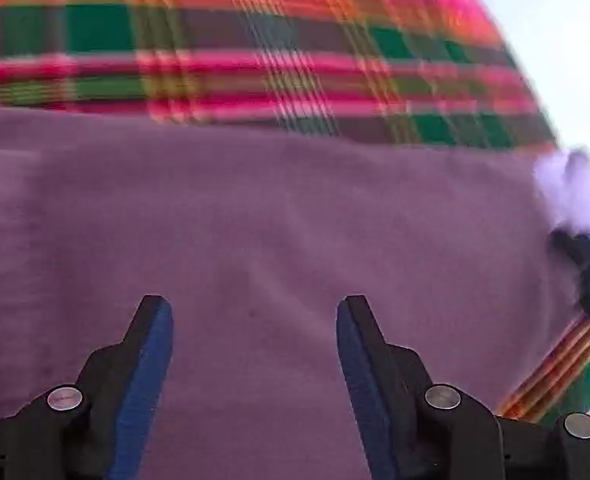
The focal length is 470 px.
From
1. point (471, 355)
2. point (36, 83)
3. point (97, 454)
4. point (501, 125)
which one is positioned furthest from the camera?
point (501, 125)

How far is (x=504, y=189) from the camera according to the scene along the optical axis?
27.0 cm

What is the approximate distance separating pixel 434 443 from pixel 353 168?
148 millimetres

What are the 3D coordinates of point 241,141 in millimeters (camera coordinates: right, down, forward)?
(-21, -38, 180)

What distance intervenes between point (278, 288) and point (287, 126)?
0.085 meters

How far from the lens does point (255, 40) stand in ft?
0.755

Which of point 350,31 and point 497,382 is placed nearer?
point 497,382

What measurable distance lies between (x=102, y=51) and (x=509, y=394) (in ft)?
0.854

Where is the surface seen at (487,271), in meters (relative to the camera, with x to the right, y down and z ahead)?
(0.102, 0.019, 0.236)

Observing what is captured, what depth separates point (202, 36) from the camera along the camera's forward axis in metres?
0.215

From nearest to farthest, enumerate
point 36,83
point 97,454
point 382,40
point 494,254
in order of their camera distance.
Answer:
1. point 97,454
2. point 36,83
3. point 494,254
4. point 382,40

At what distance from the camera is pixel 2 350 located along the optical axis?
117 millimetres

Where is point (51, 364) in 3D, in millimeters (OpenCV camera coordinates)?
(-72, 39, 126)

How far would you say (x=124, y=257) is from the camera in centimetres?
15.0

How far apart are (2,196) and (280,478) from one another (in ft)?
0.435

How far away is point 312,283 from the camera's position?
7.13 inches

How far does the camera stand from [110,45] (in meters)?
0.188

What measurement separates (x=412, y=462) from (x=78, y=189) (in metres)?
0.130

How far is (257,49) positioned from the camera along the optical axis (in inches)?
8.99

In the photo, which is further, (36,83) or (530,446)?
(36,83)

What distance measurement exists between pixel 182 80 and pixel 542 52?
46.33 inches

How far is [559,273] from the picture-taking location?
272mm

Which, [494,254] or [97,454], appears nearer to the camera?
[97,454]
